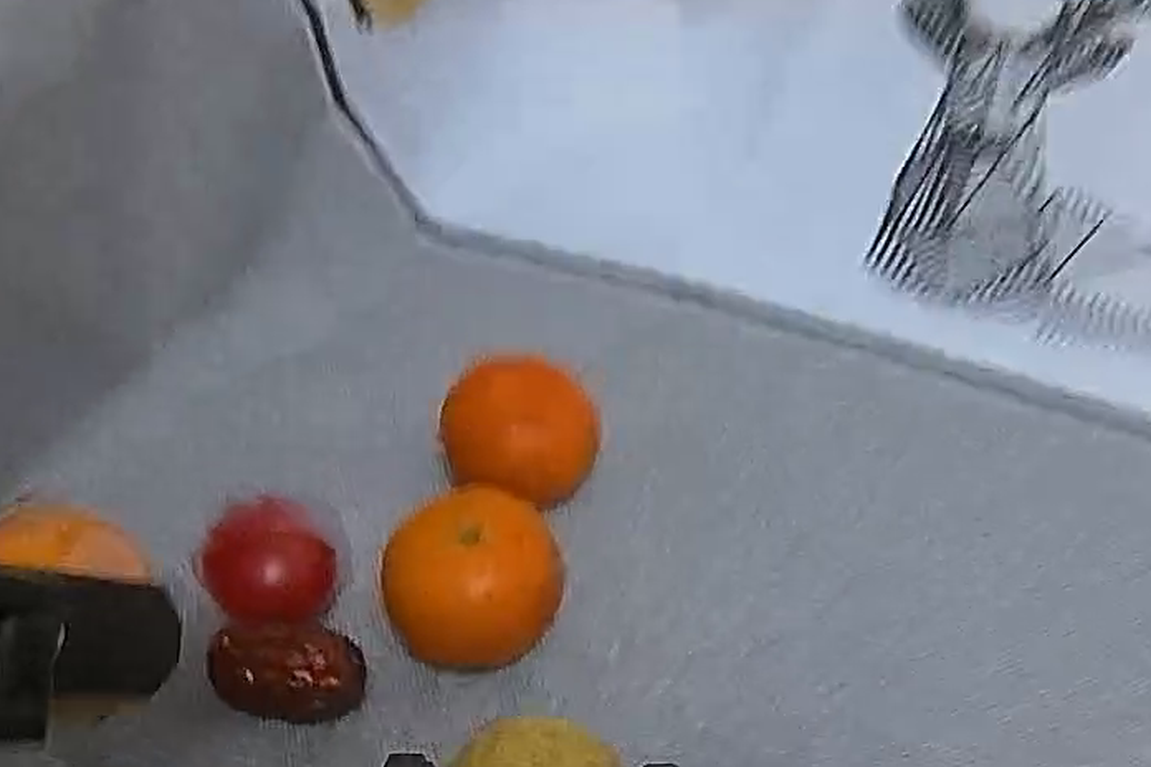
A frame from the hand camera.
In this picture, how far from the camera is the deer drawing in cm?
It's 34.9 centimetres away.
How far is the red fruit at pixel (267,561) from the orange at pixel (468,567) in cm?
About 4.5 centimetres apart.
Quick one: is the red fruit at pixel (267,561) under 1.4 centimetres wide? Yes or no?
No
I'm wondering whether the orange at pixel (468,567) is less wide than 4.8 centimetres. Yes or no?
Yes
Depth reading at the orange at pixel (468,567) in cm?
24.5 centimetres, roughly.
